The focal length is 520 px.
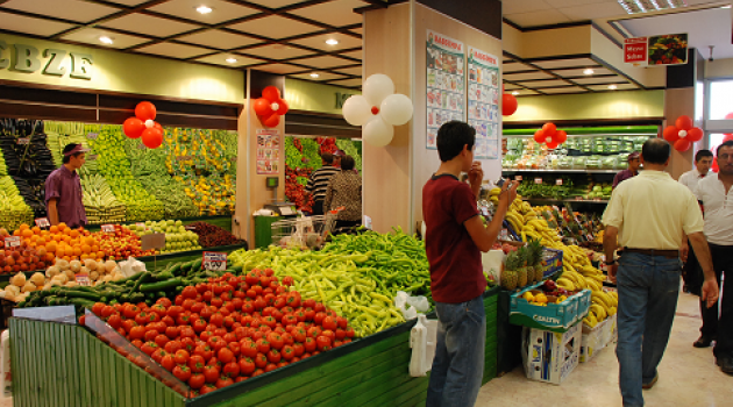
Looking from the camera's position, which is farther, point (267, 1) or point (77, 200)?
point (77, 200)

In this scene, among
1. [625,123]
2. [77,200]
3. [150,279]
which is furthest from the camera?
[625,123]

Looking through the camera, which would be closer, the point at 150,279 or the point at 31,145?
the point at 150,279

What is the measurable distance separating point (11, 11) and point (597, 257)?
24.2 feet

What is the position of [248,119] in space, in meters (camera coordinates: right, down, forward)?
(-2.06, -1.47, 9.06)

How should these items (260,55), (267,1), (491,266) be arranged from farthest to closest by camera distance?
(260,55)
(267,1)
(491,266)

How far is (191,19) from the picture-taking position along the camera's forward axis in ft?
19.2

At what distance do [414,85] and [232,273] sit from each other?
2594 millimetres

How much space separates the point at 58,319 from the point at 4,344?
0.72 meters

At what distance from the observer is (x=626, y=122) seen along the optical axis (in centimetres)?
1156

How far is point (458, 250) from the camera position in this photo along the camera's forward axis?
109 inches

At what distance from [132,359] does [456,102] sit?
4.29m

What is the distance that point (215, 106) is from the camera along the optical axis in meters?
8.97

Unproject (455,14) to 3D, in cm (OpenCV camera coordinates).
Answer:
(97, -206, 568)

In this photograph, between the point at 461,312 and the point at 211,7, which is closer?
the point at 461,312

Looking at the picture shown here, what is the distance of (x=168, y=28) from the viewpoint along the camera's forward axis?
6270 millimetres

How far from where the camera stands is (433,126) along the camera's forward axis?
5.36 metres

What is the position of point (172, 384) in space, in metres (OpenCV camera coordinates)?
(-0.84, 0.78, 2.25)

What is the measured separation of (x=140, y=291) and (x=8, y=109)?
5.08 metres

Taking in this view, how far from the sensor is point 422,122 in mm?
5219

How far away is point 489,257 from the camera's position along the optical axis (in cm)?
435

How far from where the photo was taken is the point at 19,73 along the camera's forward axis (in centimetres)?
662

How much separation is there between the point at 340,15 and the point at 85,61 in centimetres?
388
